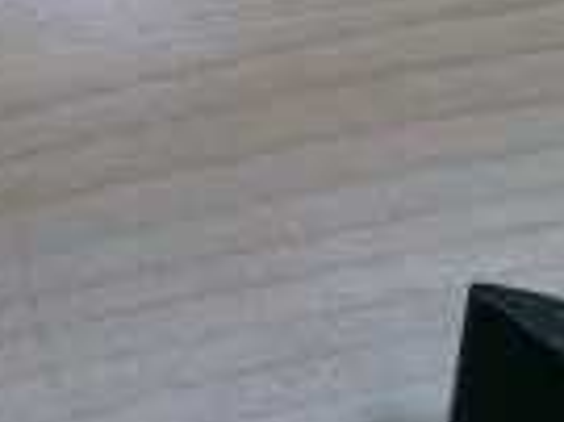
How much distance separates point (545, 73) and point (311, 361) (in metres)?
0.062

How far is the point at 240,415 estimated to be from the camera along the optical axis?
108 millimetres

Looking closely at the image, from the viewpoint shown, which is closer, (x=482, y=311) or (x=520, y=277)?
(x=482, y=311)

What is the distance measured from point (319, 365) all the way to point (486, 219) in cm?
3.3

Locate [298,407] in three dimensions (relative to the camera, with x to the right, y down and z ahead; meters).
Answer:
(0.002, 0.023, 0.110)

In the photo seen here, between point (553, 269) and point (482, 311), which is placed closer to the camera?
point (482, 311)

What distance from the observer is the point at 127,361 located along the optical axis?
0.108 metres

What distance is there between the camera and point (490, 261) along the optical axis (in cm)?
12.8

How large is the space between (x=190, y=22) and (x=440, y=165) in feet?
0.139

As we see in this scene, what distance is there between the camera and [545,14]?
0.513 ft

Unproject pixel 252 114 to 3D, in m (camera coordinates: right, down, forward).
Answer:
(-0.005, -0.014, 0.134)

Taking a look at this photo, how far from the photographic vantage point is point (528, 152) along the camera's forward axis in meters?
0.140

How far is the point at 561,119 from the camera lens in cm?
14.4

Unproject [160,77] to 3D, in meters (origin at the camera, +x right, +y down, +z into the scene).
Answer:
(-0.018, -0.020, 0.135)

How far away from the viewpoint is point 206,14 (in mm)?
144

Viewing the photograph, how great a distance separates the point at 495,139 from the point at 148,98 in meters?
0.049

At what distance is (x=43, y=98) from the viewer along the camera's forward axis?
0.128 m

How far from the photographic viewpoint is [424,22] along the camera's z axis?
0.495ft
